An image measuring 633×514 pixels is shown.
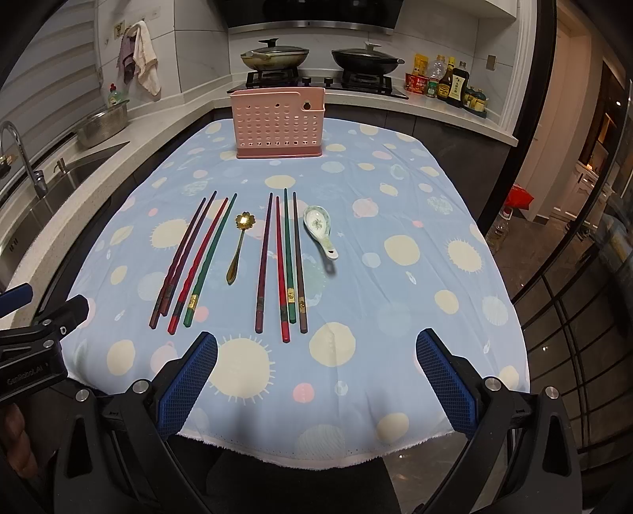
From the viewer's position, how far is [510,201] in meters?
1.061

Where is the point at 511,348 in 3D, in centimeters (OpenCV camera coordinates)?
(24.2, 10.4, 22.3)

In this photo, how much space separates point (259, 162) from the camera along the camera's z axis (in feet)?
1.498

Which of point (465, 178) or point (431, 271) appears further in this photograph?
point (465, 178)

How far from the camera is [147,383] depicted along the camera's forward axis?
65 mm

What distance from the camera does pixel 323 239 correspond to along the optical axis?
0.993 feet

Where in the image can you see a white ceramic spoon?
(320,229)

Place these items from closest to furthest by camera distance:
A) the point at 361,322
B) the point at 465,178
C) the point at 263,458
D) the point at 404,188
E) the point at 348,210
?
the point at 263,458
the point at 361,322
the point at 348,210
the point at 404,188
the point at 465,178

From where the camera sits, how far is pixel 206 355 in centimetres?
9.8

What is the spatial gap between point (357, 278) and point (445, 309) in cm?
11.3

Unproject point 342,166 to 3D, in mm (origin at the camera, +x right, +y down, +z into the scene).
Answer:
(48, -194, 452)

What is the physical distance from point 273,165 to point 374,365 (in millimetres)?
396

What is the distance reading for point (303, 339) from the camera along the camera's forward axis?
232 mm

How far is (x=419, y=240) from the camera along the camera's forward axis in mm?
331

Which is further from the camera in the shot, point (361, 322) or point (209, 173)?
point (209, 173)

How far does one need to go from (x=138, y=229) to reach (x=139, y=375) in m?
0.245

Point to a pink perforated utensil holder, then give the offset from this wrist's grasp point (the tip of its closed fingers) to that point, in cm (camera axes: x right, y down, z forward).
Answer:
[279,122], offset (-7.7, -31.3, 28.4)

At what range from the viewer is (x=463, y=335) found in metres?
0.236

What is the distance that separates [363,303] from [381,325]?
3.2cm

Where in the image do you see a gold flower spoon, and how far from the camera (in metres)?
(237,247), 0.306 metres
